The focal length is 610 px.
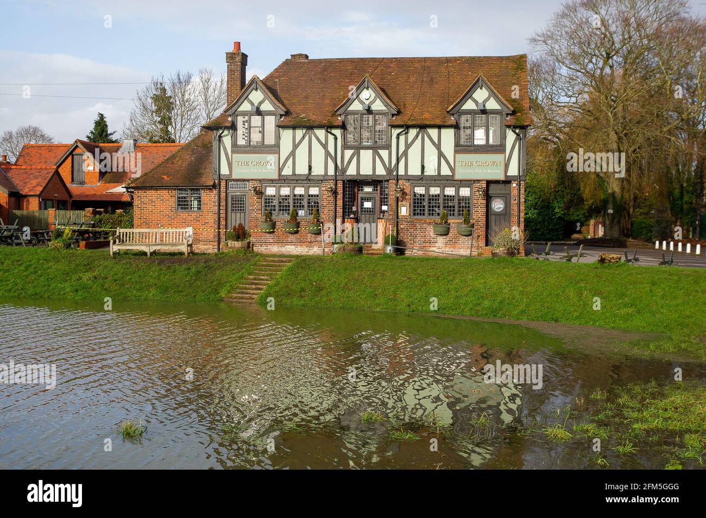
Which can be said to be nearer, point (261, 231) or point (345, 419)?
point (345, 419)

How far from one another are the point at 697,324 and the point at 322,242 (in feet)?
48.2

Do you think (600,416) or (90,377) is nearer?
(600,416)

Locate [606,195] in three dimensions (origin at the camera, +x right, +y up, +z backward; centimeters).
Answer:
(1752, 441, -4244)

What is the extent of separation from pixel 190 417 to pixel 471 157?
19712 millimetres

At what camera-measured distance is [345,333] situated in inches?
622

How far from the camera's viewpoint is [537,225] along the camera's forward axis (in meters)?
45.2

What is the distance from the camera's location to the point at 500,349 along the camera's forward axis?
1415 cm

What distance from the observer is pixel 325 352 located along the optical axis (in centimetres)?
1358

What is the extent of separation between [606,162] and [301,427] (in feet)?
117

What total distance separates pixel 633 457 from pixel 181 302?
16.5m

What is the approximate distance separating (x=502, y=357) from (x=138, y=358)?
25.5ft

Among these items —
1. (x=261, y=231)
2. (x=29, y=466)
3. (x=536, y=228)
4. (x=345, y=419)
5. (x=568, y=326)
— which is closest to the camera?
(x=29, y=466)

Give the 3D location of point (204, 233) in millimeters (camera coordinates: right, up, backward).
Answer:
(-6854, 1190, -28312)

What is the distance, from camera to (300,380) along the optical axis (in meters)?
11.3

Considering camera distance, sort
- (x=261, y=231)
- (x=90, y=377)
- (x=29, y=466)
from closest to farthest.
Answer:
(x=29, y=466)
(x=90, y=377)
(x=261, y=231)

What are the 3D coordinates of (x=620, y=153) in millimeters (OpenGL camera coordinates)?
(16524, 6526, -37906)

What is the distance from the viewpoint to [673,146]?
3659 cm

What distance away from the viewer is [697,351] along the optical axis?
1412 cm

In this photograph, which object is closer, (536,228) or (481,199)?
(481,199)

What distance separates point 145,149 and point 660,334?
30980mm

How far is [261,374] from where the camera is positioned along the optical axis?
1161 centimetres

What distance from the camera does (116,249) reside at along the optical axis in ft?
83.3
